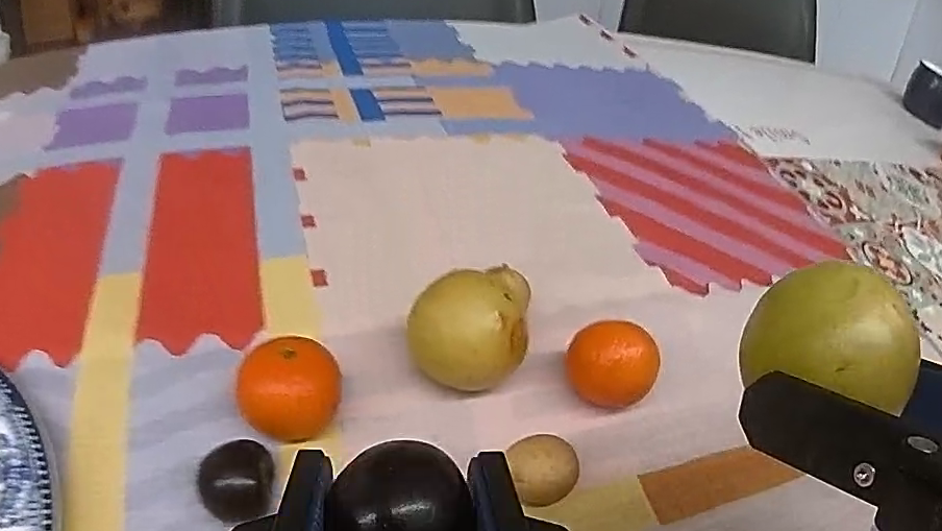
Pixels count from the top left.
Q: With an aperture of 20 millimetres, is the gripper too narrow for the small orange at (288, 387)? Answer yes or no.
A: yes
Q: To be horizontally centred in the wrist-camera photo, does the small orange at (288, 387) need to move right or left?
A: right
